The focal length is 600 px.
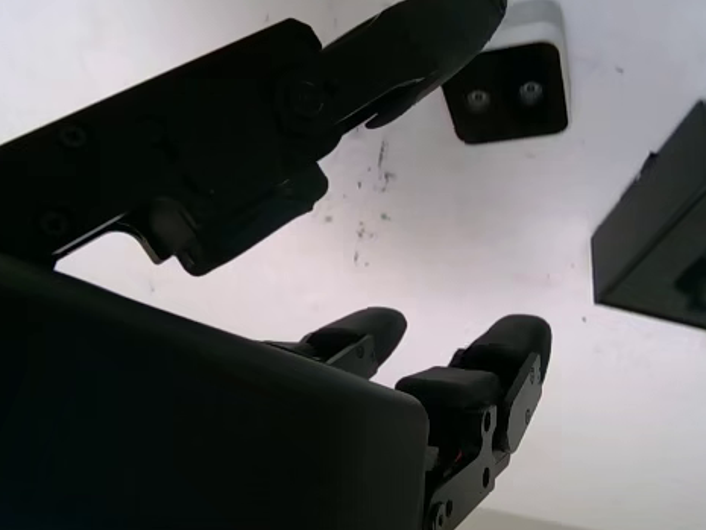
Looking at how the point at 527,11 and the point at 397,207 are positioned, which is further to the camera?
the point at 397,207

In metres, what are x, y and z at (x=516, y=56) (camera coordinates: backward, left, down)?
(-0.192, -0.054, -0.069)

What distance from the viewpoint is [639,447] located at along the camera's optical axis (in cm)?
46.0

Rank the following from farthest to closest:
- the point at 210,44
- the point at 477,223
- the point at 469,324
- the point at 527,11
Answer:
the point at 469,324, the point at 477,223, the point at 210,44, the point at 527,11

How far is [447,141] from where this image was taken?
249mm

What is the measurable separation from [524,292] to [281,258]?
139 mm

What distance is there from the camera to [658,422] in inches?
16.47

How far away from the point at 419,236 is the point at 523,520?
20.51 inches

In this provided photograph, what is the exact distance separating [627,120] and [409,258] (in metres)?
0.14

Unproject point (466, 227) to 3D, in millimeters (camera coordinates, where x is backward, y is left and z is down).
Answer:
(-291, -56, -19)

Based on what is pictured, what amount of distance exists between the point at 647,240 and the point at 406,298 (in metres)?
0.16

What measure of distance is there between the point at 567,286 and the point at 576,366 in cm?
9.4

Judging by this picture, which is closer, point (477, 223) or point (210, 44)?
point (210, 44)

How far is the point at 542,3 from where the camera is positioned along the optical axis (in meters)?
0.19

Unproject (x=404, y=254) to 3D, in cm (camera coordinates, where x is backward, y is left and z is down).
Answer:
(-32.2, -2.8, -0.6)

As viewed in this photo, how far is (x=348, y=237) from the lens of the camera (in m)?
0.32

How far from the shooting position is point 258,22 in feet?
0.73

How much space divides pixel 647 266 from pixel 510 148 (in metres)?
0.07

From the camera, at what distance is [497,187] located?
0.26m

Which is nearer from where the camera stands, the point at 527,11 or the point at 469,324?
the point at 527,11

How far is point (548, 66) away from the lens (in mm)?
193

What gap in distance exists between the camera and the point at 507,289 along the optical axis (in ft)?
1.06

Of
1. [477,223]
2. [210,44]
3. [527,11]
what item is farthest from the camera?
[477,223]
